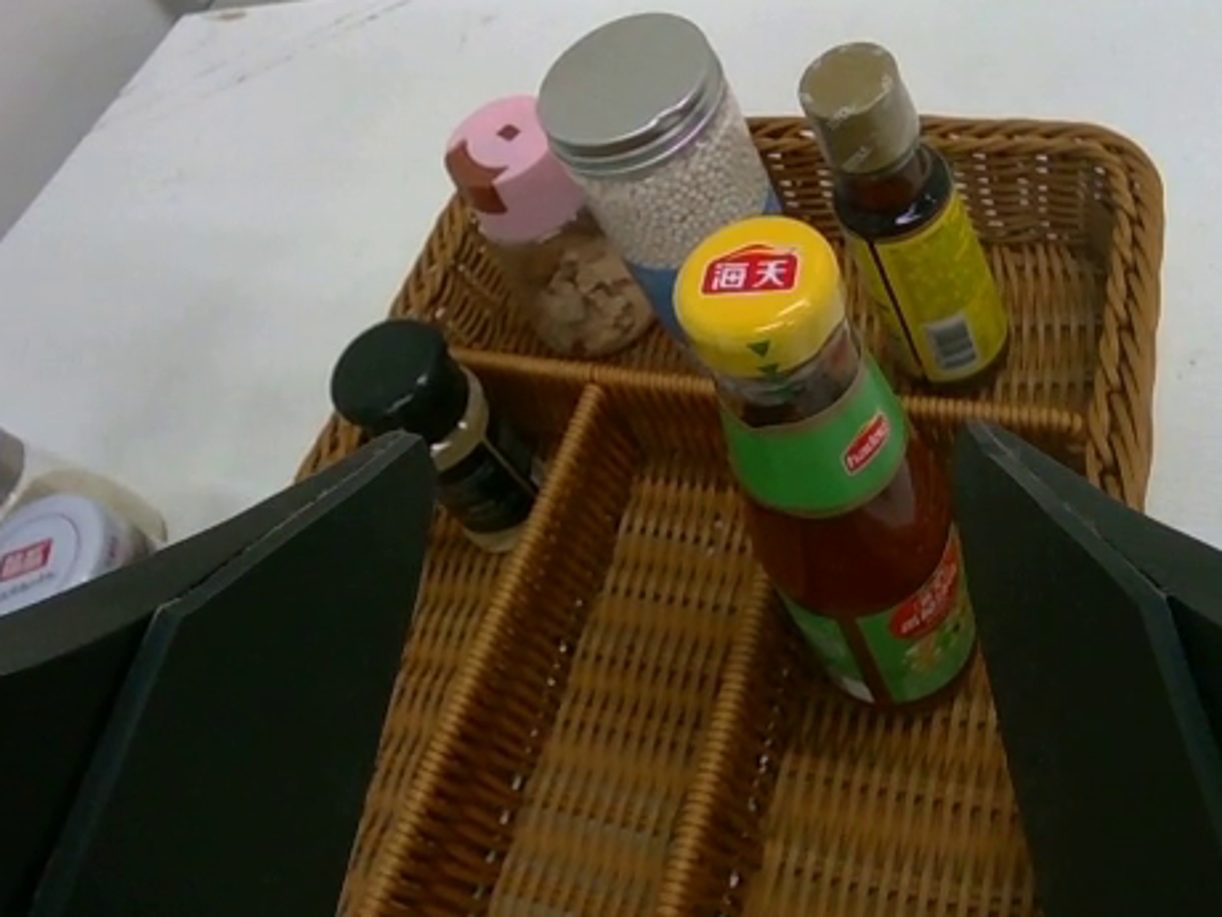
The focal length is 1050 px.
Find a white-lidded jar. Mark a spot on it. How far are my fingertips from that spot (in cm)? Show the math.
Where the fingertips would meet: at (689, 450), depth ≈ 14.9 cm
White-lidded jar: at (641, 112), depth ≈ 30.7 cm
Ahead = object depth − fingertip depth = 30.7 − 14.9 = 15.8 cm
Right of the fingertips ≈ -1.9 cm
Down from the fingertips ≈ -7.8 cm
Straight-line distance = √(ahead² + right² + down²) = √(15.8² + (-1.9)² + (-7.8)²) = 17.7 cm
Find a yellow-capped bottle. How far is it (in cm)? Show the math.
Location: (917, 253)
Opposite edges: (844, 237), (958, 191)
Size in the image = √((958 − 844)² + (237 − 191)²) = 123 px
Actual size ≈ 3.7 cm
Distance = focal length × actual size / size in the image = 1050 × 3.7 / 123 = 31.6 cm
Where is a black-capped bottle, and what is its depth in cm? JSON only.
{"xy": [397, 378], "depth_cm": 33.5}
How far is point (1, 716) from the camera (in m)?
0.062
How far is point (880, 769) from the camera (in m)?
0.320
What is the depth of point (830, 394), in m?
0.214
